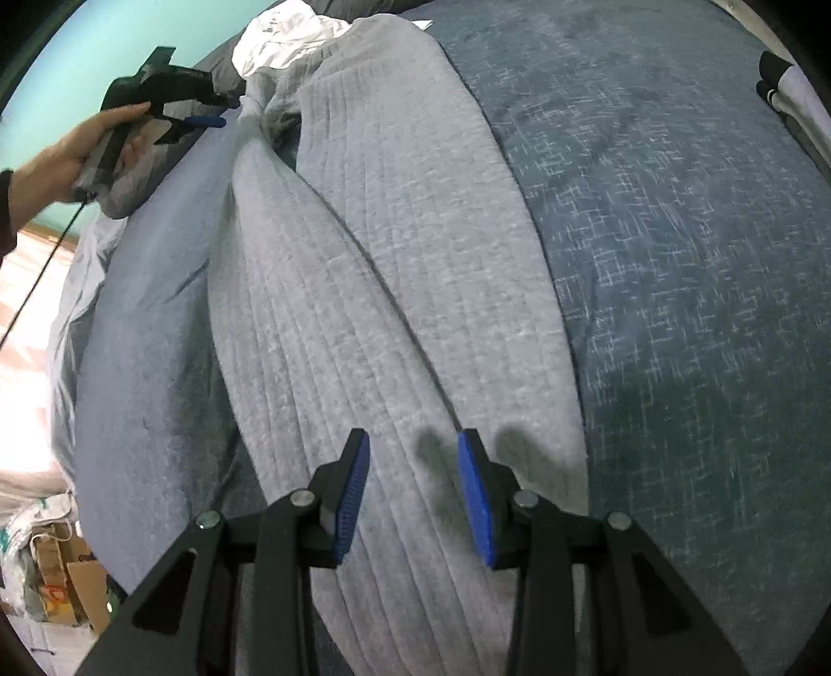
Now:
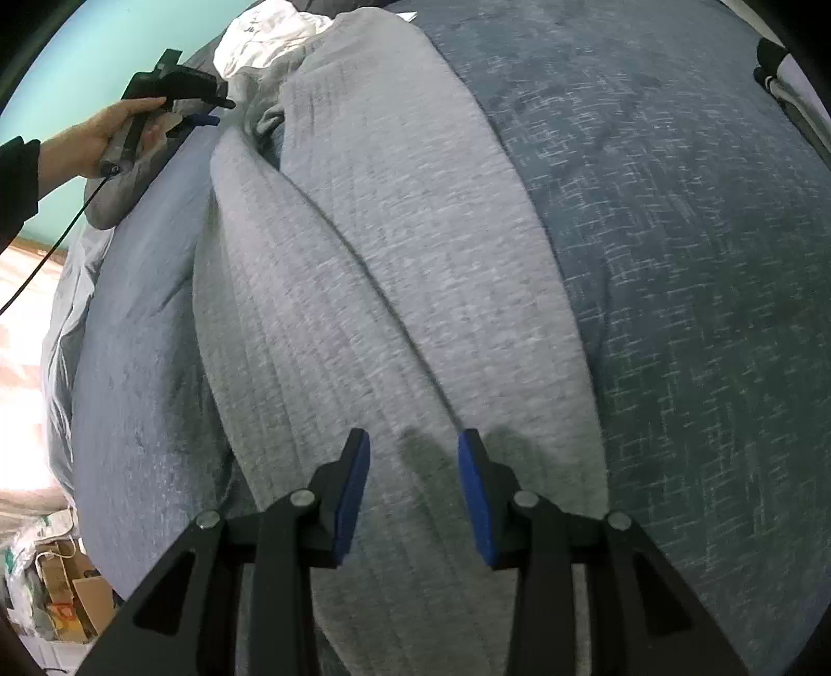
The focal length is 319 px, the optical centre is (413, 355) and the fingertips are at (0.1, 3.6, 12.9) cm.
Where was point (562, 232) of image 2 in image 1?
[554, 236]
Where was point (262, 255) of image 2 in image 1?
[277, 248]
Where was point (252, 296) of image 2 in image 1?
[266, 286]
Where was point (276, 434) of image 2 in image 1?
[282, 413]
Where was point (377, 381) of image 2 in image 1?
[378, 366]
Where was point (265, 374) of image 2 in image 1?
[274, 358]
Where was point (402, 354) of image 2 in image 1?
[402, 342]
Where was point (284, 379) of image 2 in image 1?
[292, 363]
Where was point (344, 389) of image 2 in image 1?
[347, 373]
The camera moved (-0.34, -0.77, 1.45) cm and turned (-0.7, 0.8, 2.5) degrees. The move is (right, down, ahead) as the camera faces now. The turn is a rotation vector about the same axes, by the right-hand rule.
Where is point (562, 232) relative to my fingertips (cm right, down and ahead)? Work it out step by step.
Same point in image 1: (554, 236)
Lens distortion: too large to triangulate
Estimated depth ≈ 14.5 cm
Right of the camera ≈ 7.8 cm
Down from the camera ≈ -6.5 cm
From the fingertips = (right, down, depth) - fingertips = (7.8, -6.5, 14.5) - (0.1, 3.6, 12.9) = (7.7, -10.1, 1.6) cm
Is that point where the fingertips would close? no
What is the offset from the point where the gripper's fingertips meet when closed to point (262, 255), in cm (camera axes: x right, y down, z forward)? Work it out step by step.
Same point in image 1: (277, 248)
Lens distortion: too large to triangulate
Estimated depth ≈ 18.8 cm
Right of the camera ≈ -10.0 cm
Down from the camera ≈ -6.7 cm
From the fingertips = (right, down, depth) - fingertips = (-10.0, -6.7, 18.8) - (0.1, 3.6, 12.9) = (-10.1, -10.3, 5.9) cm
Is that point where the fingertips would close? no
